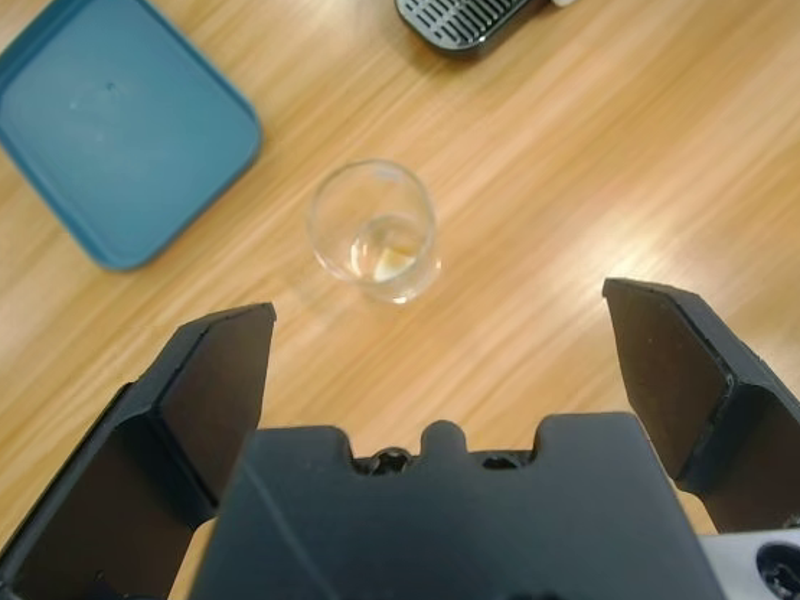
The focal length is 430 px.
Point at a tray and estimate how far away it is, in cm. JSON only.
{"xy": [113, 113], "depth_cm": 33.7}
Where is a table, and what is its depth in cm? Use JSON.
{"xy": [669, 147], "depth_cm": 31.0}
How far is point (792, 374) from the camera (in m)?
0.29
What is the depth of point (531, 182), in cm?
31.5
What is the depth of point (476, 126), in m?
0.32
